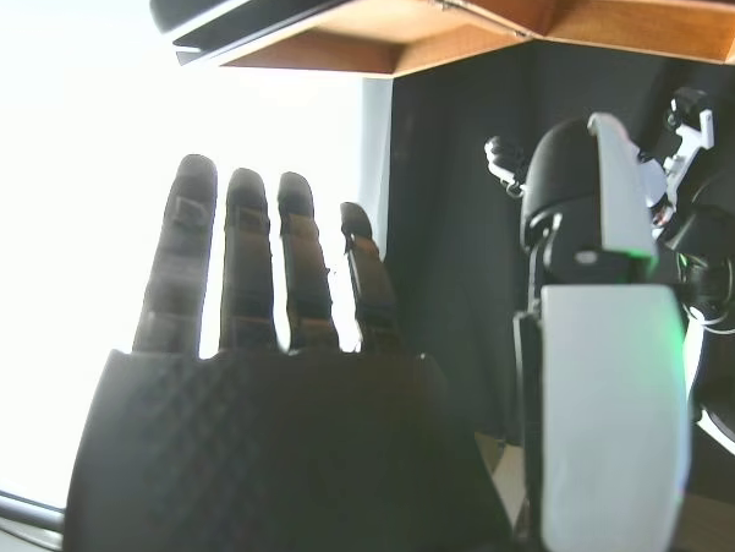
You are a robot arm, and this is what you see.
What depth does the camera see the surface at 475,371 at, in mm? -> About 882mm.
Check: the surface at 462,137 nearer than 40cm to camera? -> no
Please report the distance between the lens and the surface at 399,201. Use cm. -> It's about 84.7cm away.
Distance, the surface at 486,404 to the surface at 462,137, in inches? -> My estimate is 22.3in.
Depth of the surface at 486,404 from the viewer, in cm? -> Looks like 88.4cm.
